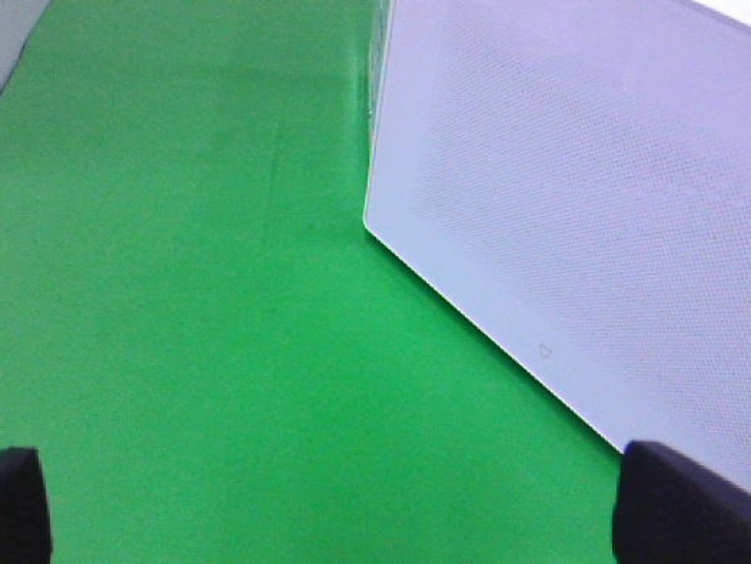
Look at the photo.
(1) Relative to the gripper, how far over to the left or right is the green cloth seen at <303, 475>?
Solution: That's 1.4 centimeters to the left.
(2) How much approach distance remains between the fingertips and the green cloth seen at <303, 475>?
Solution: Around 24.8 centimeters to go.
